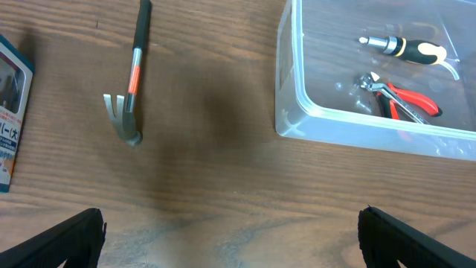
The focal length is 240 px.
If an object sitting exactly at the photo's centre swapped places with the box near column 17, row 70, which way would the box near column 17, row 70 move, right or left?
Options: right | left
right
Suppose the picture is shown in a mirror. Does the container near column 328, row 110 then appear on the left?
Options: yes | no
yes
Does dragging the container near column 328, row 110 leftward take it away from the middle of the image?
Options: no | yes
no
